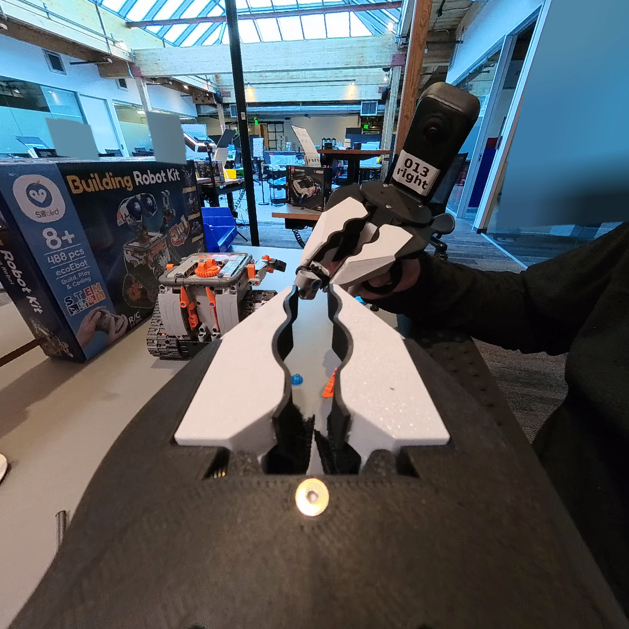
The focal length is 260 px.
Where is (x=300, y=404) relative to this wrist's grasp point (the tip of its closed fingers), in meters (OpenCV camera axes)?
(-0.015, 0.114, 0.136)

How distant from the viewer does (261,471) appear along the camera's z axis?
5.6 cm

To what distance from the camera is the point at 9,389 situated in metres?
0.301

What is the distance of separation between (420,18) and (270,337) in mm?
4338

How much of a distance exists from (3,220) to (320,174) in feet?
5.530

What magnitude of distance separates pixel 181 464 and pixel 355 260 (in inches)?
6.02

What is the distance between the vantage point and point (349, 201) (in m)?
0.230

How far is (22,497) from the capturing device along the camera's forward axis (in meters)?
0.207

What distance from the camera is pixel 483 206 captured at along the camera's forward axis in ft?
12.624

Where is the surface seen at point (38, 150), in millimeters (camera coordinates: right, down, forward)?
(-2837, -1685, 2713)

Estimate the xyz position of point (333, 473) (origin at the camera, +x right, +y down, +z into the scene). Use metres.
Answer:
(0.016, 0.135, 0.224)

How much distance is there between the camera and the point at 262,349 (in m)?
0.089

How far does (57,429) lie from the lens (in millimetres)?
258

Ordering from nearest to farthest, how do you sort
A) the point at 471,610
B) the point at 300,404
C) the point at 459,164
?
the point at 471,610
the point at 300,404
the point at 459,164

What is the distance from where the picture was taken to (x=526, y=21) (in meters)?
3.122

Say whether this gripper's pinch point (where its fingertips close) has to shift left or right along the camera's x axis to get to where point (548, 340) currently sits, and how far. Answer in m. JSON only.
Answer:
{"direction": "right", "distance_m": 0.301}

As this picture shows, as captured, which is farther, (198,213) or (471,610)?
(198,213)

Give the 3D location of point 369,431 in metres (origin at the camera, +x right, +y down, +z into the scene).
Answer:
(0.014, 0.029, 0.065)

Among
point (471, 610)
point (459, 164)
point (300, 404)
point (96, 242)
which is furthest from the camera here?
point (459, 164)

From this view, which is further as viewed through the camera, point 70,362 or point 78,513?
point 70,362

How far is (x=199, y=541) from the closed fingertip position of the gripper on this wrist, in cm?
12.2

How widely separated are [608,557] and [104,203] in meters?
0.575

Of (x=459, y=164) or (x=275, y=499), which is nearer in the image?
(x=275, y=499)

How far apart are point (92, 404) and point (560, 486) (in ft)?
1.486

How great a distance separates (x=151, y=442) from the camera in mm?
62

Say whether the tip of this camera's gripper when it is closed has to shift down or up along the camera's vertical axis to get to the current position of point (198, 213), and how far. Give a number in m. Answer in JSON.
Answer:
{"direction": "up", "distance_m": 0.186}

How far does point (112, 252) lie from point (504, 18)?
5.677 metres
